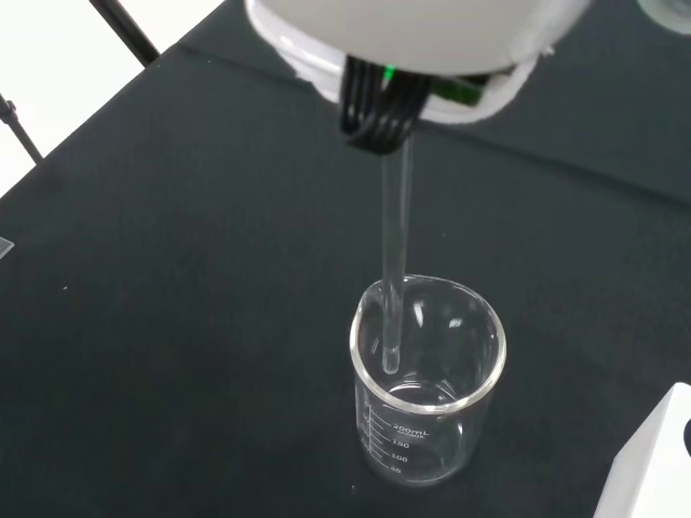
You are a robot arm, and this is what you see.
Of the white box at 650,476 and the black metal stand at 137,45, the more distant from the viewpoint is the black metal stand.
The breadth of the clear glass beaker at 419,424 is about 6.0 cm.
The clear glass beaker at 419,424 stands 9.7 cm high.
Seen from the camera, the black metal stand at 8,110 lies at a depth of 56.0 cm.
